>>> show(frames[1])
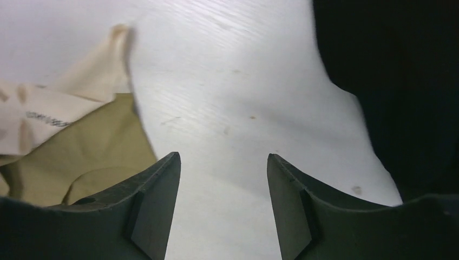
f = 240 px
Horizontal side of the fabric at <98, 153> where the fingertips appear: right
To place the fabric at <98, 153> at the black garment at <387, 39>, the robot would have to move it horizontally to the right in the image.
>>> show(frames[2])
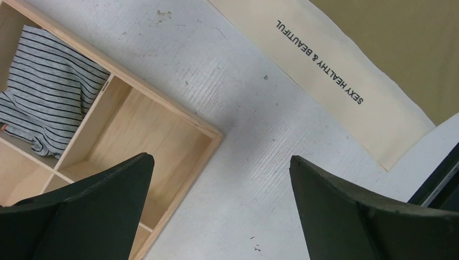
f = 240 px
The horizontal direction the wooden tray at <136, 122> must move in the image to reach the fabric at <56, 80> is left.
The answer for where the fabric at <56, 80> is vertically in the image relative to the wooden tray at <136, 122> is up.
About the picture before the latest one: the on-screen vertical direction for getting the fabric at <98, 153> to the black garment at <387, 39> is up
